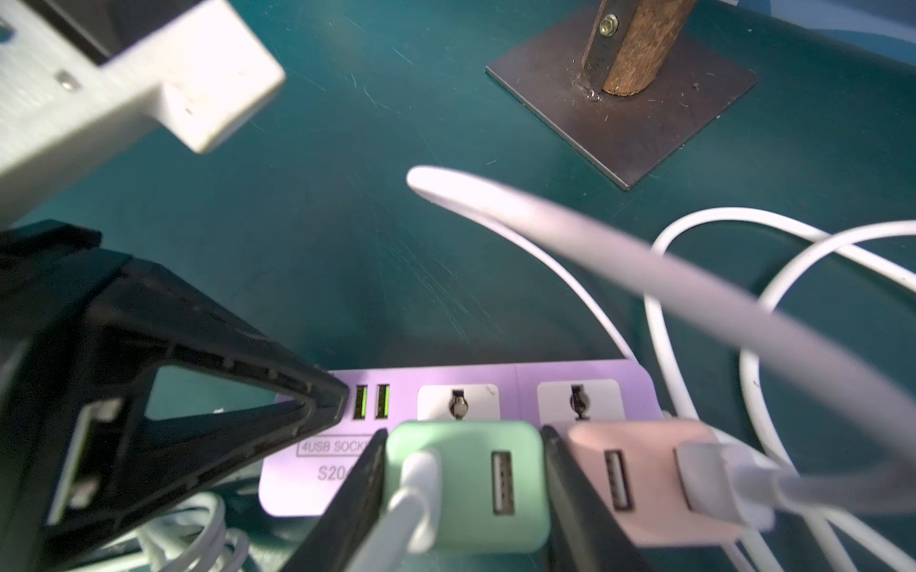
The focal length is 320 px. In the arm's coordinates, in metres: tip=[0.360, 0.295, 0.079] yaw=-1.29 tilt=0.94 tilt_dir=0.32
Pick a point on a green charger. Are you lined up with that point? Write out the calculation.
Green charger: at (471, 514)
Spot straight below the gripper: (475, 453)
Offset right in the picture ~ -0.001 m
Offset up in the picture ~ -0.012 m
Picture right, in the arm's axes = (cos(yaw), sin(yaw)) = (cos(-1.29), sin(-1.29)) = (0.277, -0.961)
Picture up, in the arm's axes = (-sin(yaw), cos(yaw)) = (0.961, 0.277)
Move = offset right * picture right + offset up * picture up = -0.001 * (0.277, -0.961) + (-0.012) * (0.961, 0.277) = (-0.012, -0.002) m
Goal = tip + move = (0.360, 0.295) + (-0.012, -0.002) = (0.348, 0.293) m
Distance to move = sqrt((-0.012)**2 + (-0.002)**2) = 0.012 m
Lined up (within 0.02 m)? 0.012 < 0.02, so yes
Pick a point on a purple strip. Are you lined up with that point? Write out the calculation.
Purple strip: at (584, 372)
Spot straight below the gripper: (475, 453)
Offset right in the picture ~ 0.048 m
Offset up in the picture ~ 0.029 m
Picture right, in the arm's axes = (cos(yaw), sin(yaw)) = (cos(-1.29), sin(-1.29)) = (0.277, -0.961)
Picture up, in the arm's axes = (-sin(yaw), cos(yaw)) = (0.961, 0.277)
Move = offset right * picture right + offset up * picture up = 0.048 * (0.277, -0.961) + 0.029 * (0.961, 0.277) = (0.041, -0.038) m
Goal = tip + move = (0.360, 0.295) + (0.041, -0.038) = (0.401, 0.257) m
Distance to move = sqrt(0.041**2 + (-0.038)**2) = 0.056 m
Lined up (within 0.02 m)? 0.056 >= 0.02, so no
